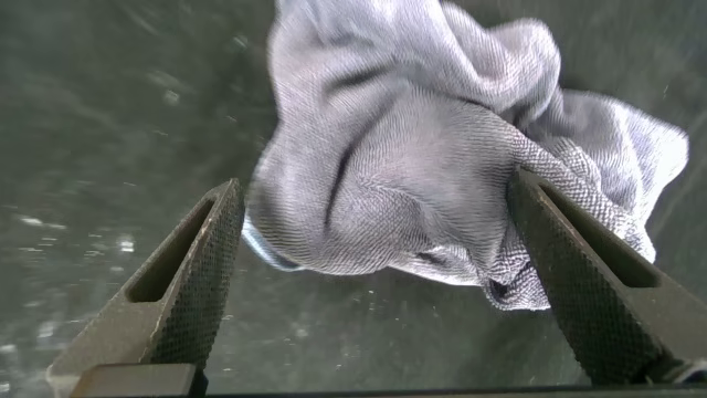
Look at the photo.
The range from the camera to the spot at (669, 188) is 7 in.
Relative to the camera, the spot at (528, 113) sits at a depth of 6 in.
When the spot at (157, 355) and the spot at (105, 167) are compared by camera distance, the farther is the spot at (105, 167).
